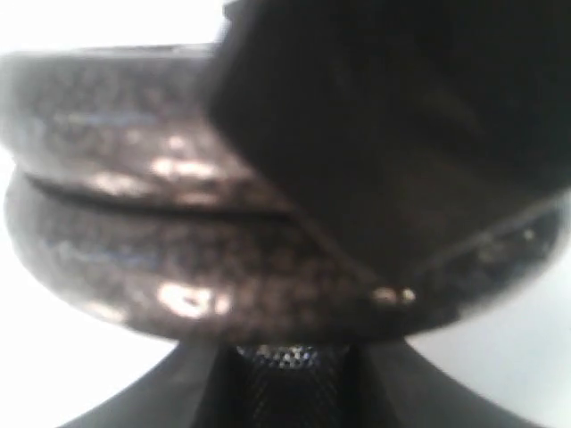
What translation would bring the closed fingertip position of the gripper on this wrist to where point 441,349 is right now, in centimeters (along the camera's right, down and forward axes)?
(6.1, 3.0, 5.7)

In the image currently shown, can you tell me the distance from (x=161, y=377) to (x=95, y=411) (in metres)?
0.01

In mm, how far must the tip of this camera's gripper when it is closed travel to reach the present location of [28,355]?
107

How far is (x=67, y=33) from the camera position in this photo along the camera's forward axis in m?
0.18

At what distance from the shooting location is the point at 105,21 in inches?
7.28

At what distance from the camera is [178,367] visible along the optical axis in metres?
0.08

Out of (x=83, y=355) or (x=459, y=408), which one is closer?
(x=459, y=408)

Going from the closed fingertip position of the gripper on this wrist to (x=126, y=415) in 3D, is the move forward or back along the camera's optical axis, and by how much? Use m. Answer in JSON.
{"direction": "back", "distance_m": 0.058}

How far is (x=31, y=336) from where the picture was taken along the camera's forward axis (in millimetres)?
163

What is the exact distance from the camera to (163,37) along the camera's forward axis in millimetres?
189

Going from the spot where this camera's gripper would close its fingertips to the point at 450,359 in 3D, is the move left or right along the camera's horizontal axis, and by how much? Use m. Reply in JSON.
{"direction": "right", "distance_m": 0.064}

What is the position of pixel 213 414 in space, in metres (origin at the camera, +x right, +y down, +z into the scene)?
(-0.010, 0.032, 0.065)

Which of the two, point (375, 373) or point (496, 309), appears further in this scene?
point (496, 309)

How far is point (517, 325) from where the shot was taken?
0.594 ft

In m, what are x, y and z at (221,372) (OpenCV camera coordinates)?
(-0.011, 0.030, 0.076)

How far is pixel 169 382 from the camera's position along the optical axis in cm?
7.1

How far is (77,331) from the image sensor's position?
0.17 meters

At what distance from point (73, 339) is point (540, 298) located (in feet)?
0.61

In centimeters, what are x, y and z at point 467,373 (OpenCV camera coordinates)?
(7.3, 7.1, 17.6)

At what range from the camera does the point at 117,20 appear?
0.610 feet

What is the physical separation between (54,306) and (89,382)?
31 mm

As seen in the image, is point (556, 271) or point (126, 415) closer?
point (126, 415)

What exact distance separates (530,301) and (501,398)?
0.04 m

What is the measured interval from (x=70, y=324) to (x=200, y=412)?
12.5 cm
